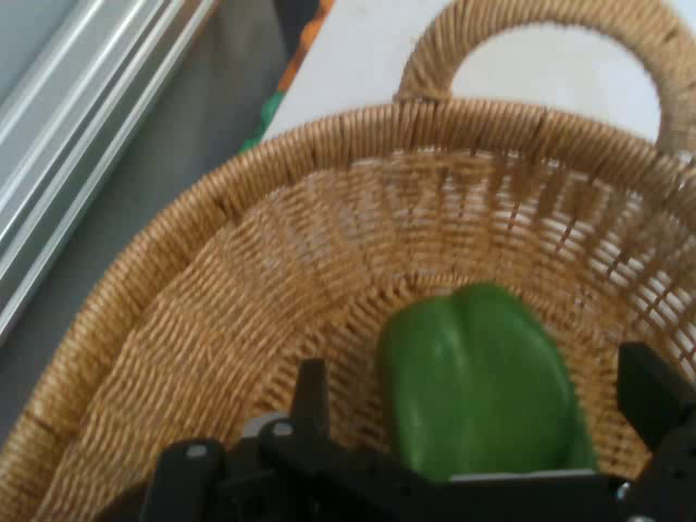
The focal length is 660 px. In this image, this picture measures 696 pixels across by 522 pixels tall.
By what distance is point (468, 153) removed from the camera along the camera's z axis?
28.3 cm

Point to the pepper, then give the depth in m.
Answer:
(479,381), 0.213 m

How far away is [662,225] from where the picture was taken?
26.2 cm

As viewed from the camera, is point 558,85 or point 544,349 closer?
point 544,349

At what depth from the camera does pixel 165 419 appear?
0.837 feet

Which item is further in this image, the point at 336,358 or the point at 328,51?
the point at 328,51

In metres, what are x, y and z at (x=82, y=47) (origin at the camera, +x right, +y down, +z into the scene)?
(-0.156, -0.125, 0.389)

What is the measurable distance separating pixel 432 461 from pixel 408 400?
0.020 meters

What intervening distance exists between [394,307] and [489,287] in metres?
0.060

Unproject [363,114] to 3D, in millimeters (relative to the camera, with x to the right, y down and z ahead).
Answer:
(6, -60, 269)

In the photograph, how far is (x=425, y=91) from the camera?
26.0cm

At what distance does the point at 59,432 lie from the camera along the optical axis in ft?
0.721

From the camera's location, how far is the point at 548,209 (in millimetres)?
287

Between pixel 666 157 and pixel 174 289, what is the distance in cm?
19.1

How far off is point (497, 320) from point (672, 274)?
0.297 ft

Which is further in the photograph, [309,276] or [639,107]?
[639,107]

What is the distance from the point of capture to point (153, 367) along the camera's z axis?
0.252 metres

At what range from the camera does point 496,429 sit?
206mm
